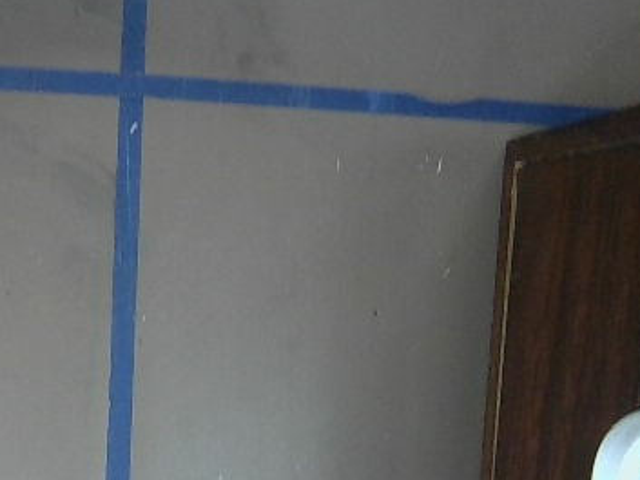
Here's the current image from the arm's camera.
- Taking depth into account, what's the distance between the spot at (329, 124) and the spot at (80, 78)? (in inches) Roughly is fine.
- 4 inches
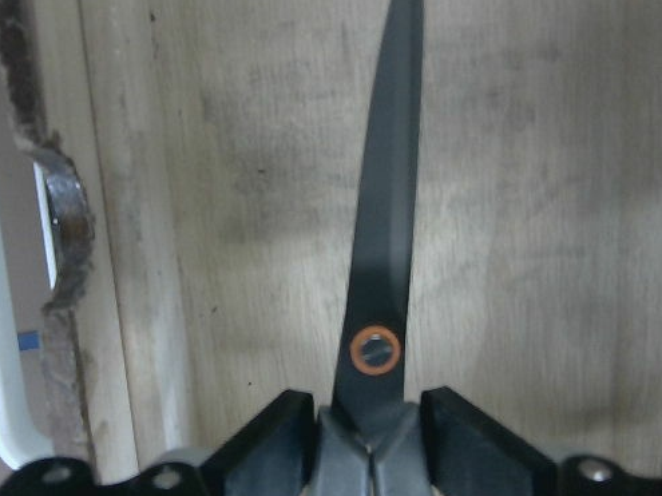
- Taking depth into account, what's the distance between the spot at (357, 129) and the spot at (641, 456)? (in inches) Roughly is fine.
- 6 inches
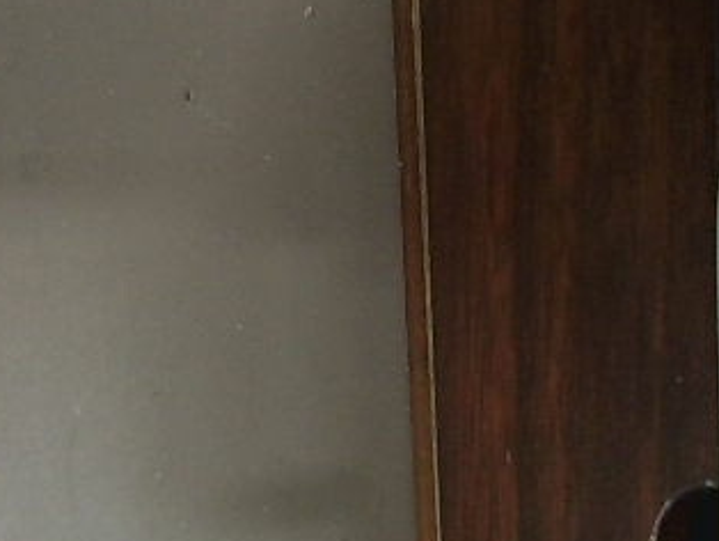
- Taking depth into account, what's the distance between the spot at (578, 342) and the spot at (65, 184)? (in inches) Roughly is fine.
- 5 inches
